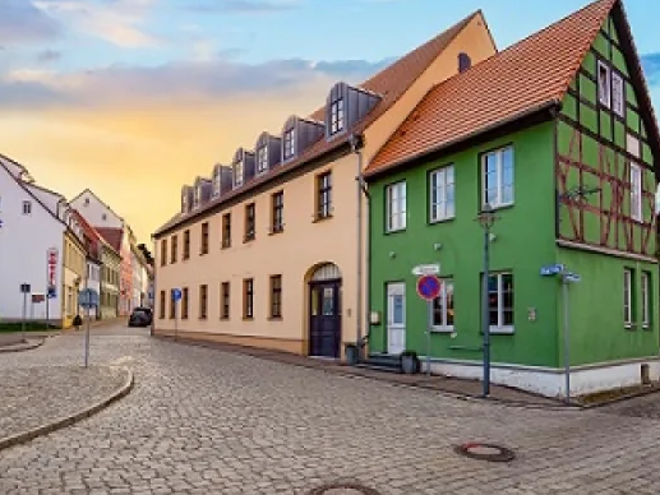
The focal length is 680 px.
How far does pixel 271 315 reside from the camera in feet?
89.2

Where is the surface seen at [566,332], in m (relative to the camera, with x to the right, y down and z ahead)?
(5.05, 1.80, 14.55)

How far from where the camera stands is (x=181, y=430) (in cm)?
1008

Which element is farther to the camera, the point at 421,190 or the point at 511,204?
the point at 421,190

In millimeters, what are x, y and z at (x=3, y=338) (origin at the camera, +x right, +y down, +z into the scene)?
(-15955, 4406, 33903)

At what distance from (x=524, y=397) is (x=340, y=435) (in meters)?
6.14

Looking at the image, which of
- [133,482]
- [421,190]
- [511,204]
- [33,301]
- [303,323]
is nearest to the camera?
[133,482]

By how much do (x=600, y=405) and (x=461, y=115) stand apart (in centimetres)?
833

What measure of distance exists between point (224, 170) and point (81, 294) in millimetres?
18025

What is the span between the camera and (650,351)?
1966cm

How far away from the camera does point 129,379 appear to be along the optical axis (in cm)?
1538

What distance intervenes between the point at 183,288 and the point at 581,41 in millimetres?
28126

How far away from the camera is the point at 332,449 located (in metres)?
9.06

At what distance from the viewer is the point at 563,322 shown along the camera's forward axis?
15.2 metres

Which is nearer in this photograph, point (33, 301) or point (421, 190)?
point (421, 190)

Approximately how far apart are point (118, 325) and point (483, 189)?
48603 millimetres

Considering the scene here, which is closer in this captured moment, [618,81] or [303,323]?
[618,81]

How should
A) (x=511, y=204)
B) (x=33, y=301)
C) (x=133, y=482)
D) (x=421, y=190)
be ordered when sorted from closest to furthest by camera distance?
(x=133, y=482), (x=511, y=204), (x=421, y=190), (x=33, y=301)

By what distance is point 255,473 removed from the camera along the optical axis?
7.73 m

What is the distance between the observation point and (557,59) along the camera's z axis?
1715 centimetres

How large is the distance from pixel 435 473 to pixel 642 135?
644 inches

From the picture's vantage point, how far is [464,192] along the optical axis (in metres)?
17.7

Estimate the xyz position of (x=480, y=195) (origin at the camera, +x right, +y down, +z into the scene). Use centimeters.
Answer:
(386, -133, 1720)
